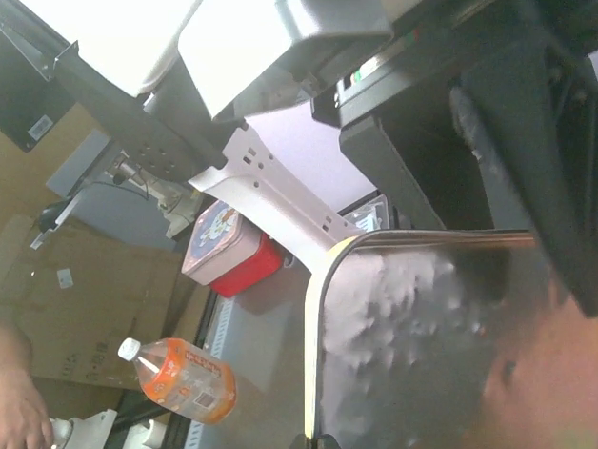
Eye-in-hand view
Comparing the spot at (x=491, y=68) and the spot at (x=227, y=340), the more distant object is the spot at (x=227, y=340).
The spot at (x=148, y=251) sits 109.4 inches from the camera.
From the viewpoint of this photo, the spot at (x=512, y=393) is 5.6 inches away.
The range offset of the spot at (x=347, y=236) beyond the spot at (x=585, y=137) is 13.3 inches.
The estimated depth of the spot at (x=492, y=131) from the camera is 4.5 inches.
